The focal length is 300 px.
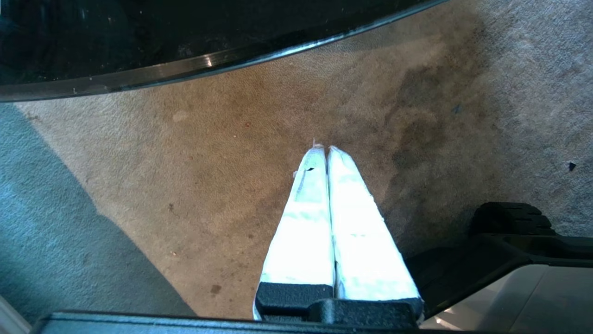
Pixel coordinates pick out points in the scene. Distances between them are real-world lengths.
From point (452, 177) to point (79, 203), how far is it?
2.345 feet

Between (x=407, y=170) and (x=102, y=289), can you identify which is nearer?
(x=407, y=170)

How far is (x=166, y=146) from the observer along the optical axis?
556mm

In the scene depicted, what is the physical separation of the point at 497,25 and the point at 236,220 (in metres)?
0.569

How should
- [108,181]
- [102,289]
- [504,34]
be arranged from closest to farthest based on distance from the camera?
1. [504,34]
2. [108,181]
3. [102,289]

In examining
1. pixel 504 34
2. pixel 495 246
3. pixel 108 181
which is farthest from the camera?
pixel 108 181

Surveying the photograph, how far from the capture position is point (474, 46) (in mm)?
499

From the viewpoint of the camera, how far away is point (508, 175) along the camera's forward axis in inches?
21.33

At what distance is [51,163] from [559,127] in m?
0.935

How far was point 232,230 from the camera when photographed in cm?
58.5

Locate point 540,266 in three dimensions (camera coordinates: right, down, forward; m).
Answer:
(0.255, 0.098, 0.309)

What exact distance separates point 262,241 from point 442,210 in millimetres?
348

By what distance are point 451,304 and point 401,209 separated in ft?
0.808

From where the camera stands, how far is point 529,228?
0.435 metres

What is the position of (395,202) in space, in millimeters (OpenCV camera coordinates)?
(187, 57, 561)

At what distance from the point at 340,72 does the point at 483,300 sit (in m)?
0.387

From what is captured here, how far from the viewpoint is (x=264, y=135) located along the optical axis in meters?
0.545

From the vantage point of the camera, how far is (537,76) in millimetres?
505

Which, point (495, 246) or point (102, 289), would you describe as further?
point (102, 289)

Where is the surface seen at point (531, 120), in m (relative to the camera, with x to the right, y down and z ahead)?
(0.414, -0.091, 0.520)

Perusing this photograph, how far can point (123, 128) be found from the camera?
1.809ft

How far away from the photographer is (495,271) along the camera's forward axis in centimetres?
32.0

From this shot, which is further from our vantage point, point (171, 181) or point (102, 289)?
point (102, 289)
